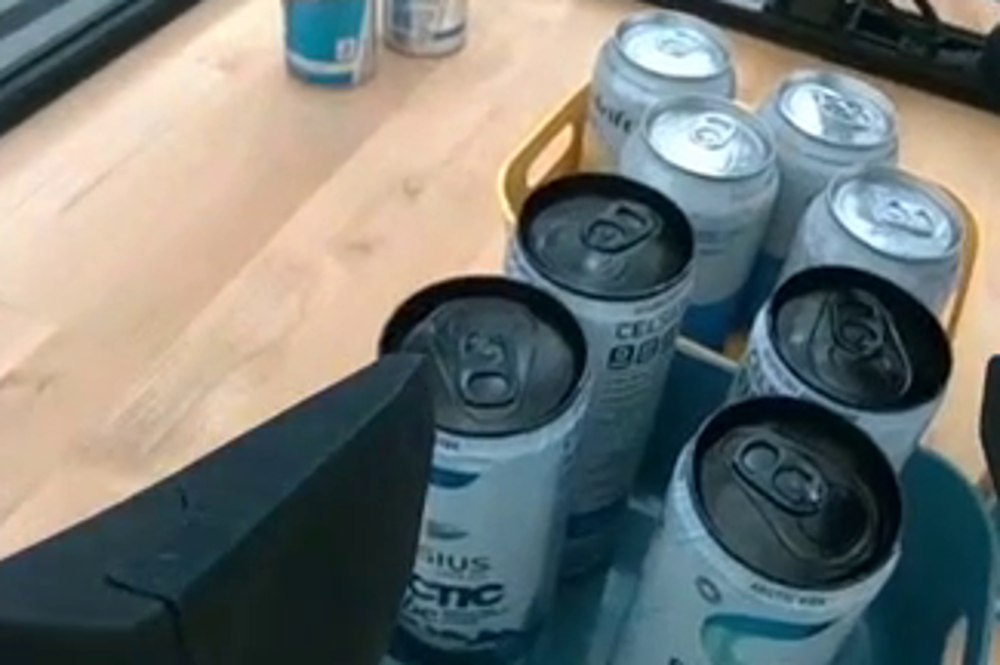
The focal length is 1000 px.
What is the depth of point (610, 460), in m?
0.330
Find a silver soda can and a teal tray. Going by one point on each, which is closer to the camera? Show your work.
Silver soda can: pixel (770, 558), depth ≈ 22.8 cm
Teal tray: pixel (936, 604), depth ≈ 34.9 cm
Depths: 22.8 < 34.9
Closer: silver soda can
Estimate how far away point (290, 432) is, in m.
0.083
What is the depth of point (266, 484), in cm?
7.4
